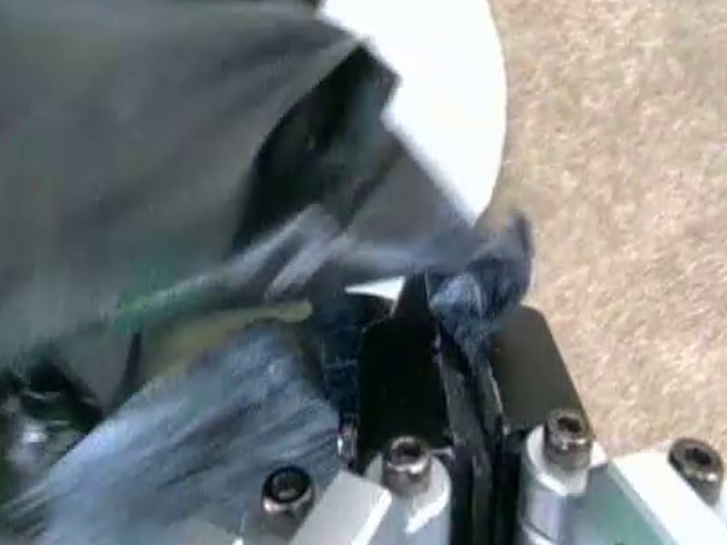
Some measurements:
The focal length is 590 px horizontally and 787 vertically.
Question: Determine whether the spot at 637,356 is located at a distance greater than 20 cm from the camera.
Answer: yes

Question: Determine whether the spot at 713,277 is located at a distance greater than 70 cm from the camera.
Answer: no

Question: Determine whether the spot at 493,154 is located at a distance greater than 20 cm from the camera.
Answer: yes

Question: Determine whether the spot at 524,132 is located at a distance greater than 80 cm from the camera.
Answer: no

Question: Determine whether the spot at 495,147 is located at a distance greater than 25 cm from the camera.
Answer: yes

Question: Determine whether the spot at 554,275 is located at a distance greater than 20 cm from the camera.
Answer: yes

